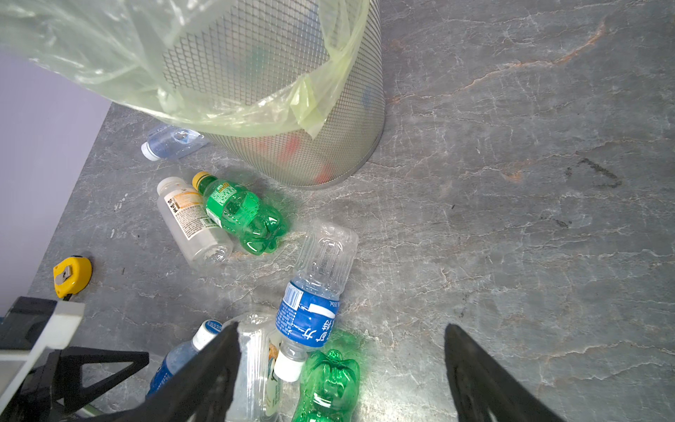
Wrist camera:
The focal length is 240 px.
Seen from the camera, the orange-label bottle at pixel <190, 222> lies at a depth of 32.1 cm.
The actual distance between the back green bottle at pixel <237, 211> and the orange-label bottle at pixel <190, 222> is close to 7.6 cm.
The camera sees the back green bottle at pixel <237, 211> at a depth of 30.2 cm.
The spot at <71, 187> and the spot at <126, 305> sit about 33.0 cm from each other.
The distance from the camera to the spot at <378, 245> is 30.3 cm.
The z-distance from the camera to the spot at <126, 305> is 38.5 cm.
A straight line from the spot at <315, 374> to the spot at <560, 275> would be 27.0 cm long.
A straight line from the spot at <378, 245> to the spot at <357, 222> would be 3.9 cm long.
